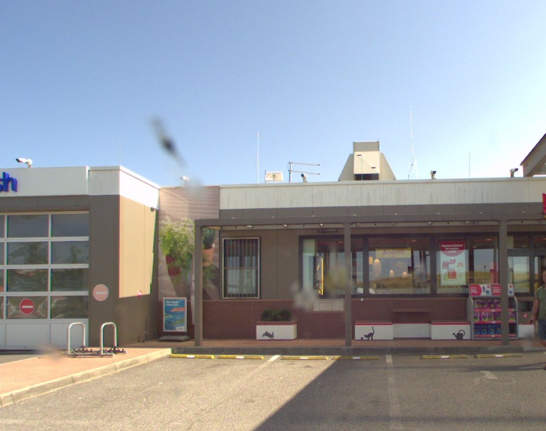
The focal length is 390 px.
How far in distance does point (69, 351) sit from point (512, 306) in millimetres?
10732

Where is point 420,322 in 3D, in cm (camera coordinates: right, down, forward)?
(399, 280, 982)

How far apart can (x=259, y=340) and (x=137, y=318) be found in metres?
3.21

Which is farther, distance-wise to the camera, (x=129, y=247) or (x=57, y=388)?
(x=129, y=247)

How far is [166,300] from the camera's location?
1133 centimetres

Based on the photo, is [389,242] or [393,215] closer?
[393,215]

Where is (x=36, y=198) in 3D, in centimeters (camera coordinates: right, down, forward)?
(-567, -27, 1135)

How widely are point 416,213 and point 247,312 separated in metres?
5.50

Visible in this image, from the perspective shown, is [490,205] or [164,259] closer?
[490,205]

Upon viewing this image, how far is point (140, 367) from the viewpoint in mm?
7957

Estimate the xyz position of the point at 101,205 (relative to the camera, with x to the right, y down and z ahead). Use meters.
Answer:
(-4.05, -0.14, 10.90)

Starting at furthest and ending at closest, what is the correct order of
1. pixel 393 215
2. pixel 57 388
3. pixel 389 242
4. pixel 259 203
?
pixel 389 242 → pixel 259 203 → pixel 393 215 → pixel 57 388

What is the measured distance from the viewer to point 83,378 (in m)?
6.85

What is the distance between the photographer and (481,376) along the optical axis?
5593 millimetres

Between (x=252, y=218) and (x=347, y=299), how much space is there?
132 inches

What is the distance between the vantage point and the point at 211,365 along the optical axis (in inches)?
315

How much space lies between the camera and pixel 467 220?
8.64 metres

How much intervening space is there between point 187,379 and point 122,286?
4.47m

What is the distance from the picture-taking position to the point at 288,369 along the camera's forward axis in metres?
7.15

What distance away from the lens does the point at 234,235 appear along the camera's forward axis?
38.6 ft

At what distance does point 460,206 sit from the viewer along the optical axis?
33.7 ft

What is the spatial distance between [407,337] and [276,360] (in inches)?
156

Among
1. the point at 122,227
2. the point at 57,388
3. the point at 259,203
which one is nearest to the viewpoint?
the point at 57,388
